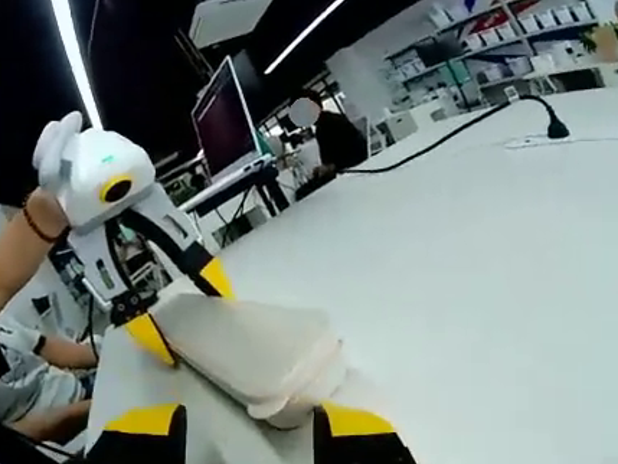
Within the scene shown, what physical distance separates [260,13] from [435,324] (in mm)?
3782

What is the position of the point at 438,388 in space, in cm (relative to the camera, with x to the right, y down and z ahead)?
(4.7, 5.1, 8.8)

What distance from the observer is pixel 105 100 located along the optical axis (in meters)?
3.03

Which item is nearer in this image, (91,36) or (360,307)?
(360,307)

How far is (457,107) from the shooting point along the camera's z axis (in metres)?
3.51

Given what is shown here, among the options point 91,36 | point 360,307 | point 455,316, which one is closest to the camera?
point 455,316

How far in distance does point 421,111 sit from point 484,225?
3.41m

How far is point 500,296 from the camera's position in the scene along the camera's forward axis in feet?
0.37

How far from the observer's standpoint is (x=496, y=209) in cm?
18.6

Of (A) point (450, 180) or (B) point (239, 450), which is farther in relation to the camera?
(A) point (450, 180)

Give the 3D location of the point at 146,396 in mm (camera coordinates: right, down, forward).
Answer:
(-105, 108, 157)

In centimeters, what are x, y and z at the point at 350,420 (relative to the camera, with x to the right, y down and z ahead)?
(1.6, 5.9, 8.4)

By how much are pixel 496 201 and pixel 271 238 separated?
0.944 feet

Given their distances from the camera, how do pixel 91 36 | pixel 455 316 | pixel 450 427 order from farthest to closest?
pixel 91 36 → pixel 455 316 → pixel 450 427

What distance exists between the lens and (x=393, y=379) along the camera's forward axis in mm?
101

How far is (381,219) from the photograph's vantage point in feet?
0.91

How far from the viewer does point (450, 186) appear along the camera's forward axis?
10.71 inches

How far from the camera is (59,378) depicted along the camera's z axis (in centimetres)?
48.8

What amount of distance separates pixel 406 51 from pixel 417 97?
833mm

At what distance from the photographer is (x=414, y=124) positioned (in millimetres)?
3016

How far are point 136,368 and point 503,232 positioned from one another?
0.948 ft

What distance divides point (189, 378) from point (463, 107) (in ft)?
14.64

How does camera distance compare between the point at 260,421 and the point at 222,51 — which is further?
the point at 222,51
